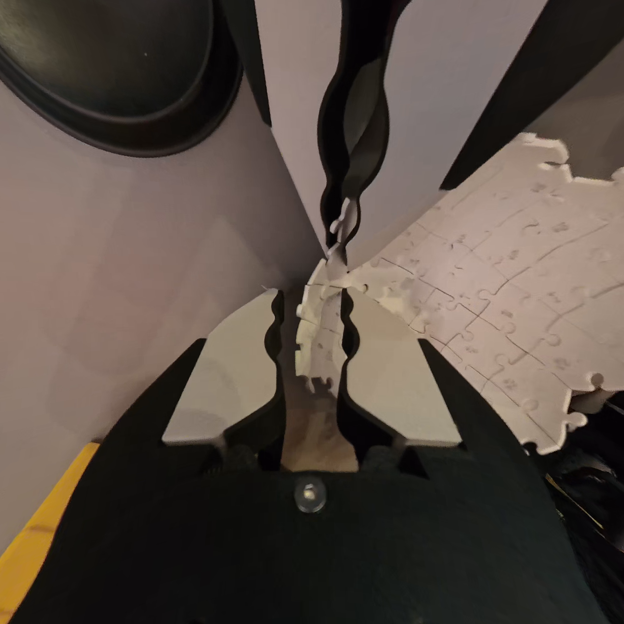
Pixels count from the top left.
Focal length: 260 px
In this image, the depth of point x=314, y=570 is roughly four centimetres.
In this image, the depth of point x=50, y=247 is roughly twelve centimetres.
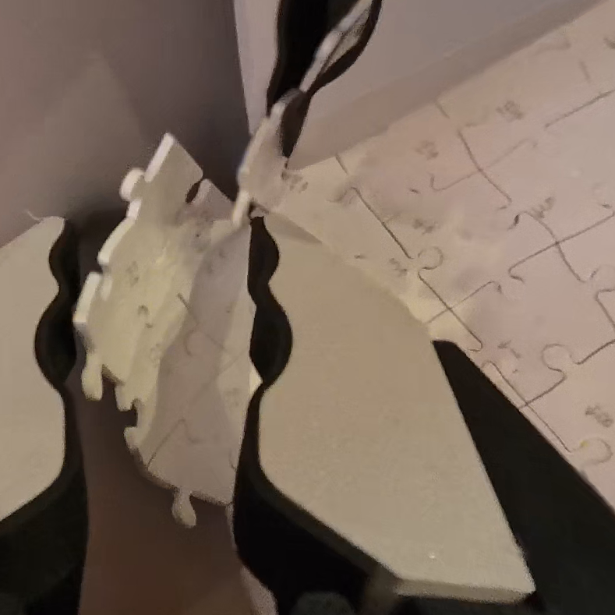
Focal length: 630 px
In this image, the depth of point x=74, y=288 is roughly twelve centimetres.
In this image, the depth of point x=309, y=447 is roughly eight centimetres.
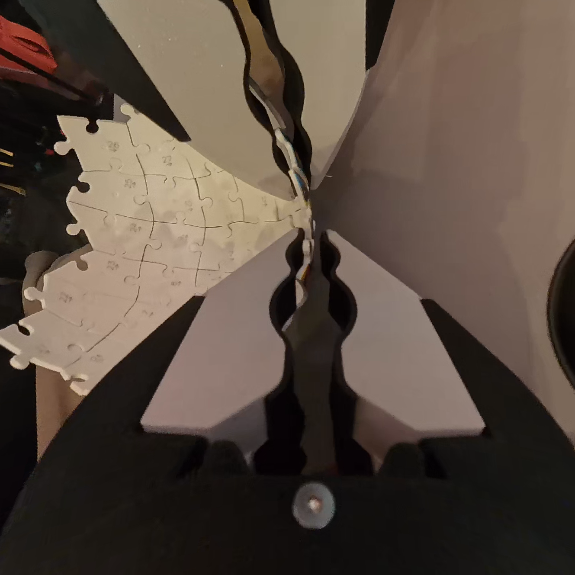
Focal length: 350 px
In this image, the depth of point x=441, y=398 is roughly seven centimetres.
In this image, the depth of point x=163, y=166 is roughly eighteen centimetres.
